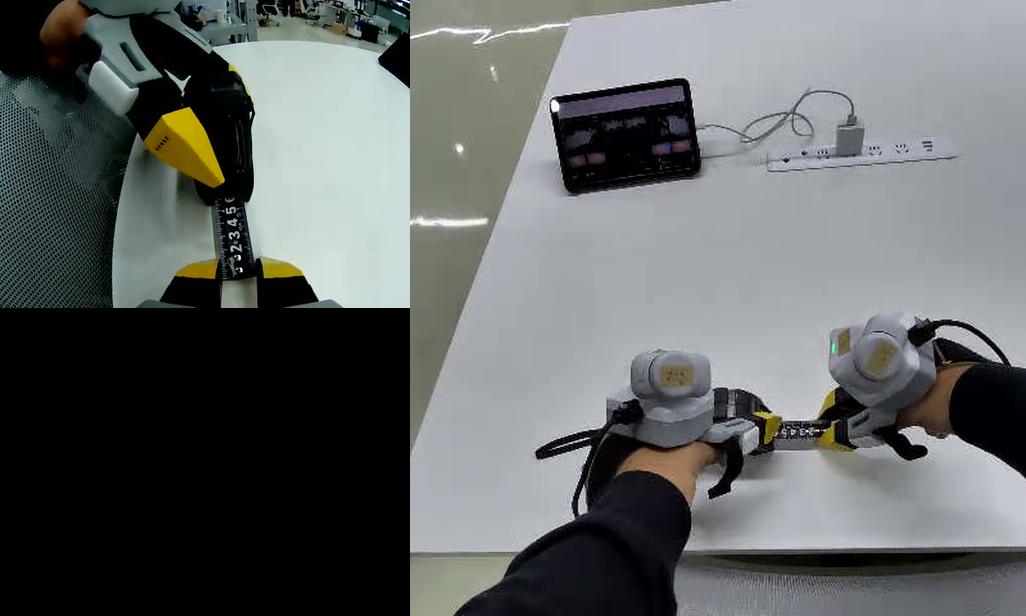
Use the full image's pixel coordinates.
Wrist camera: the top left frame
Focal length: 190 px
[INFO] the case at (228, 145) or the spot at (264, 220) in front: case at (228, 145)
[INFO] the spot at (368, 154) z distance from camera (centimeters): 14.3
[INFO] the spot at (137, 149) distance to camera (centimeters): 22.1
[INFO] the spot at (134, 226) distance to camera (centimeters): 15.6
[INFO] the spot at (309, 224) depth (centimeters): 12.0
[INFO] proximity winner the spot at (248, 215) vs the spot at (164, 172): spot at (248, 215)
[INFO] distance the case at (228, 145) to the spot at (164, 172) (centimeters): 9.7
